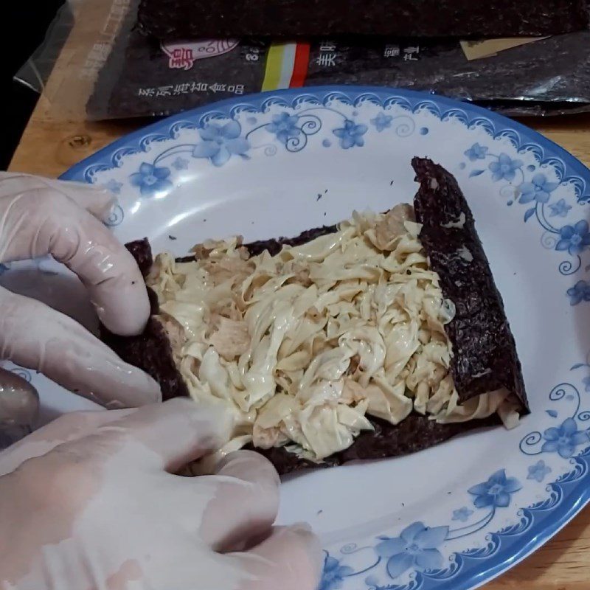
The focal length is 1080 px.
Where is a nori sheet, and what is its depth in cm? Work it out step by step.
Pixel: (384, 433)
Edge pixels: (125, 359), (505, 324)
Size in pixels = sqrt((505 - 125)^2 + (359 - 324)^2) = 382 px
True size: about 15.5 cm
Depth = focal length * true size / size in pixels = 1080 * 15.5 / 382 = 43.8 cm
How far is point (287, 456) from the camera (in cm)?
42.6
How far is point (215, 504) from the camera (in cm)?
36.6
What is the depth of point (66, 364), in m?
0.415
